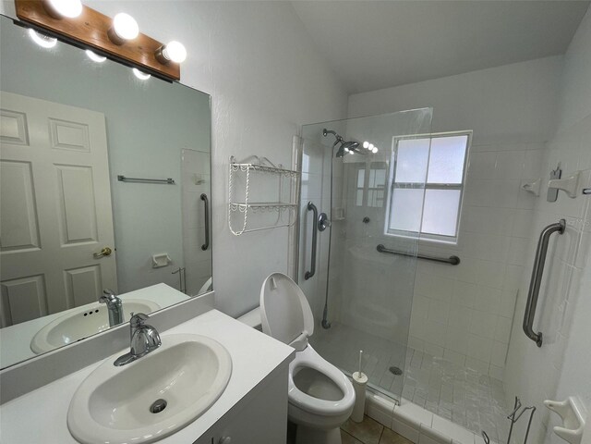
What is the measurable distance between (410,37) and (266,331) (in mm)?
2143

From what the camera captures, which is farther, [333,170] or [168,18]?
[333,170]

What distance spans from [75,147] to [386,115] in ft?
5.97

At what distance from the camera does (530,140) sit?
1.75 metres

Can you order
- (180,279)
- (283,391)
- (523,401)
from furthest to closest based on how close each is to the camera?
(523,401) > (180,279) > (283,391)

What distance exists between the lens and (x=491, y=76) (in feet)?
6.06

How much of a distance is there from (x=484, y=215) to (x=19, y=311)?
2.73 meters

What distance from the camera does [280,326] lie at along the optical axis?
138 cm

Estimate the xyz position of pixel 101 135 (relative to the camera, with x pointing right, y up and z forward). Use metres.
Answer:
(-0.70, 0.31, 0.83)

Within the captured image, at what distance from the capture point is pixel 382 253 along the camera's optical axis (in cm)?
196

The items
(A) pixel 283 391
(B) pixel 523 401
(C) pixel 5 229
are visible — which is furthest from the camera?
(B) pixel 523 401

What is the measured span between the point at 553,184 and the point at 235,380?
68.1 inches

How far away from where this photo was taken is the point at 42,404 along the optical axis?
2.13ft

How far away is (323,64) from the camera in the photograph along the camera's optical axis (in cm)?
196

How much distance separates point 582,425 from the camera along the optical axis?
67cm

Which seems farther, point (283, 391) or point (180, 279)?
point (180, 279)

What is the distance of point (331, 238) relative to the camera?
2.16m

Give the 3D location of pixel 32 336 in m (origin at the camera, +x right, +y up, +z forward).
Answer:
(-0.82, -0.36, 0.72)

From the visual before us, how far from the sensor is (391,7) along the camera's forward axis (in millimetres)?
1406

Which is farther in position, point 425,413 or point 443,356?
point 443,356

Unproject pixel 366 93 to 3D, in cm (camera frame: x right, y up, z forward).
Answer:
(73, 132, 239)

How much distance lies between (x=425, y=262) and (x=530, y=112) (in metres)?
1.39

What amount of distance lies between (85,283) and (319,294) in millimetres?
1760
